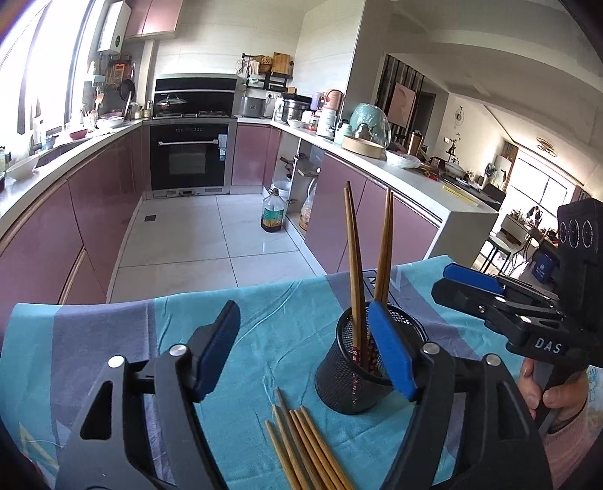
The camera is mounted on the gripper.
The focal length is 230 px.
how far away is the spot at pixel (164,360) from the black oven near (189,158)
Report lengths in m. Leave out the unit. 2.24
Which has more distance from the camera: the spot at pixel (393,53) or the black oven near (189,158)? spot at pixel (393,53)
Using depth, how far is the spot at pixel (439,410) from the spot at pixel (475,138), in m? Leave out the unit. 6.01
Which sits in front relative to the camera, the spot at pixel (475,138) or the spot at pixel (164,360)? spot at pixel (164,360)
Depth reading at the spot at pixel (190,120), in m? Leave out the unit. 1.67
